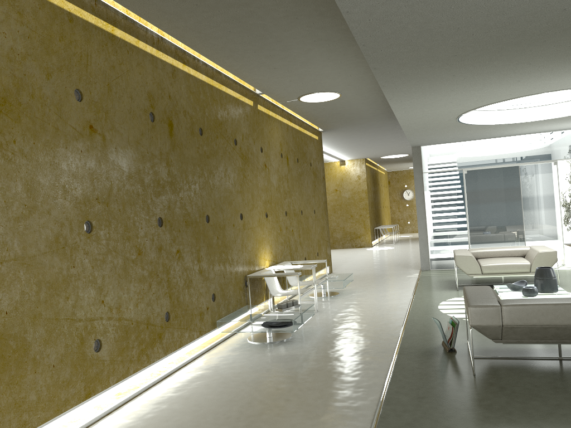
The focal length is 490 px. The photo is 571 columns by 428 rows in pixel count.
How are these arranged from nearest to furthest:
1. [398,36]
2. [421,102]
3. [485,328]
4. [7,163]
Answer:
[7,163] → [398,36] → [485,328] → [421,102]

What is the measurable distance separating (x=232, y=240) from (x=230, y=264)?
12.9 inches

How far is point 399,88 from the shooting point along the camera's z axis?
5.35 meters

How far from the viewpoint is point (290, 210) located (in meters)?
8.74

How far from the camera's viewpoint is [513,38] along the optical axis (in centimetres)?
398

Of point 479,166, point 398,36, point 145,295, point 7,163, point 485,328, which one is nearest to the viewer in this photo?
point 7,163

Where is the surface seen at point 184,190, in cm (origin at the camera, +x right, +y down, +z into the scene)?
(-106, -24, 519)

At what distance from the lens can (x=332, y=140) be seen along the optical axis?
43.0ft

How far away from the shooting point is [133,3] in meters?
4.15

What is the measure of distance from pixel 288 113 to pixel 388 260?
588 centimetres

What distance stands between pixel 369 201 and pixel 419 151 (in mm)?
7833

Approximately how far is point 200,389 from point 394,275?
6.86 metres

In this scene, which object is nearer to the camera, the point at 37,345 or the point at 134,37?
the point at 37,345

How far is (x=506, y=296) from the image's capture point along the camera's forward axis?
616 cm

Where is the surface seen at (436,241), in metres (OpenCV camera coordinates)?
(3.25, 0.60, 10.67)

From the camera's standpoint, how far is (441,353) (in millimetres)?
4710

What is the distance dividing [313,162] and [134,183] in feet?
21.7

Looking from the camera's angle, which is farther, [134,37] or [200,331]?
[200,331]

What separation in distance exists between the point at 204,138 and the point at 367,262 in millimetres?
8453

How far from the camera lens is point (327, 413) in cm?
351

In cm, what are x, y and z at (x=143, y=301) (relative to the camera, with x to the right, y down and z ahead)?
(-125, 77, 433)

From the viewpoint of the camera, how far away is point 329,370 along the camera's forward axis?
444 cm

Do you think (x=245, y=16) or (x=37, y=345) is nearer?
(x=37, y=345)
